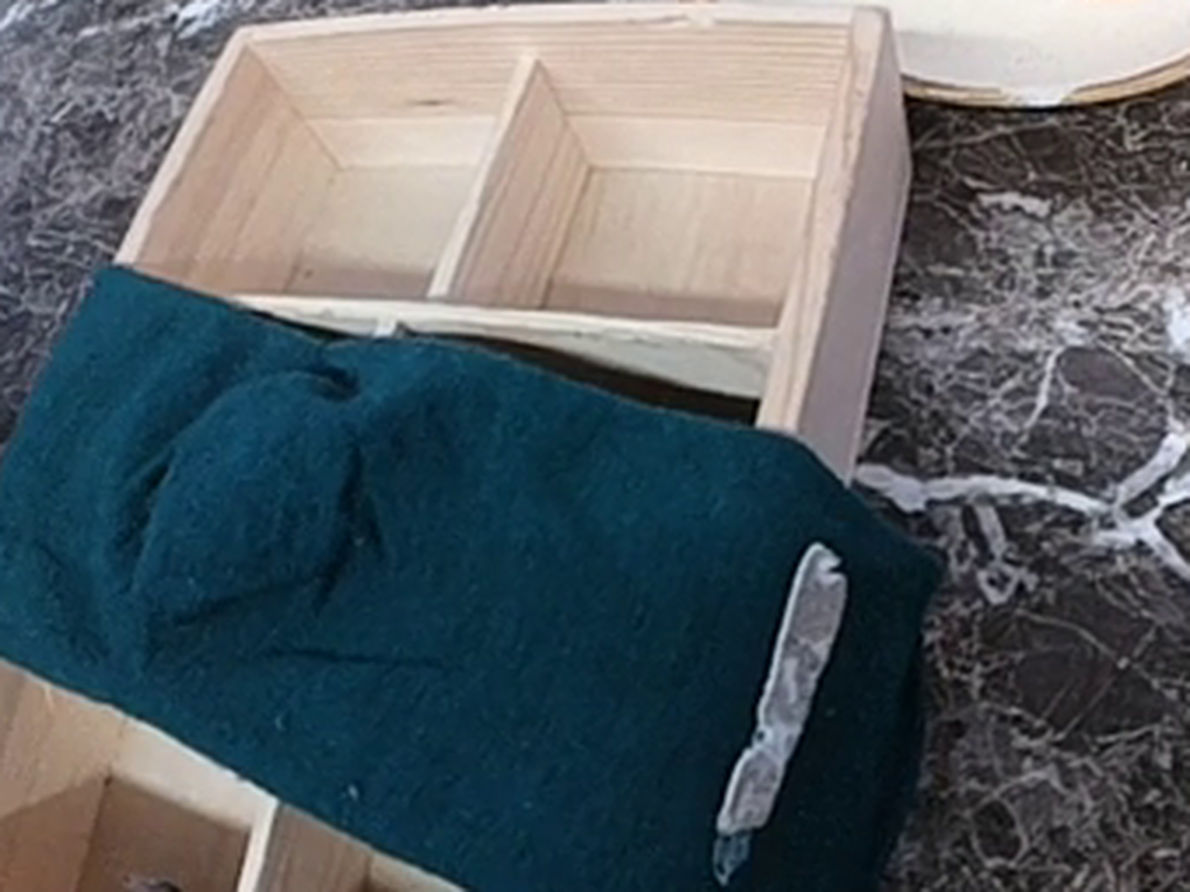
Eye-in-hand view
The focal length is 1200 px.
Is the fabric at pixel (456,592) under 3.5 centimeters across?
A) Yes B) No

B) No

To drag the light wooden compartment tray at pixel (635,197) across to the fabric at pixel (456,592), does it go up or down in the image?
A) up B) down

B) down

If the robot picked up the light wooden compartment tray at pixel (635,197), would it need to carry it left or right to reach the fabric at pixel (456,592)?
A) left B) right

A) left

